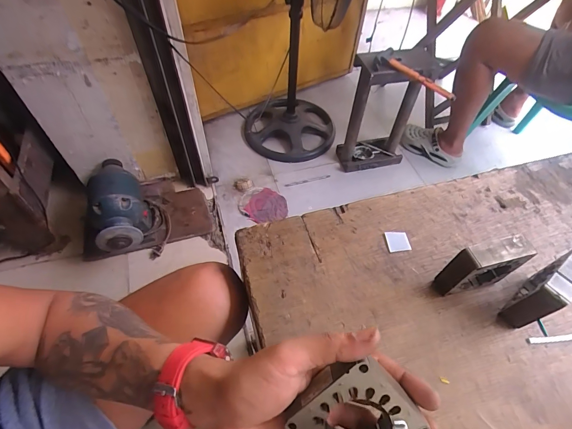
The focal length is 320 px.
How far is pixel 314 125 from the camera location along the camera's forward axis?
150.9cm

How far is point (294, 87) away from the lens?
154.2cm

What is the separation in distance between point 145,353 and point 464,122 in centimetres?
137.4

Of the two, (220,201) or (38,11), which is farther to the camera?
(220,201)

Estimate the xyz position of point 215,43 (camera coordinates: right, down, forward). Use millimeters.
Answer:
(-278, -677, 1256)

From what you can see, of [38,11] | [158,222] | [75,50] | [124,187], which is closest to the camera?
[38,11]

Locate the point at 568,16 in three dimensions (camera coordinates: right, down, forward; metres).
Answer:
(0.984, -0.690, 1.106)

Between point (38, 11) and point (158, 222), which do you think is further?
point (158, 222)

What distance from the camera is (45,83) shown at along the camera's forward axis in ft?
2.643

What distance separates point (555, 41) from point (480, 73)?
0.677ft

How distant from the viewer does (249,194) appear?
1310mm

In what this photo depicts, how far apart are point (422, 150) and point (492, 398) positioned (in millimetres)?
1255

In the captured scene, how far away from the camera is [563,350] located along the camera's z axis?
33.0cm

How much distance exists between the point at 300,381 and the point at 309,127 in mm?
1379

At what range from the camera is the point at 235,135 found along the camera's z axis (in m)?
1.566

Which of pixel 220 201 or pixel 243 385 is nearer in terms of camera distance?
pixel 243 385

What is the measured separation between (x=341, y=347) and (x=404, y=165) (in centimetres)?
132.1

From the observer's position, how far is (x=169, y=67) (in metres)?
0.848

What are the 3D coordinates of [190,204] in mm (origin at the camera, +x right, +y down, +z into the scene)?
(-316, -32, 1056)

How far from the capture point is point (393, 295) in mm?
361

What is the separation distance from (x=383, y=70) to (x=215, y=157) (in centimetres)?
82.8

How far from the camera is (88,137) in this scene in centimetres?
93.8

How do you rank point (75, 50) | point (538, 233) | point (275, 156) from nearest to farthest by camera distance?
point (538, 233)
point (75, 50)
point (275, 156)
